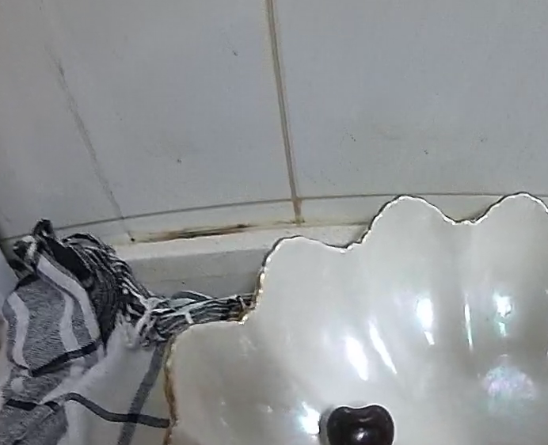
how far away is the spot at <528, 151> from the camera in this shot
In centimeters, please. 22.6
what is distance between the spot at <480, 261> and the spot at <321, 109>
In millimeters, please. 108
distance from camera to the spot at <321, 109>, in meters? 0.232
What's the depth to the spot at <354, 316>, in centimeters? 21.4
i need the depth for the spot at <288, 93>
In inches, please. 9.0
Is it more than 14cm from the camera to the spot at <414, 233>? Yes.
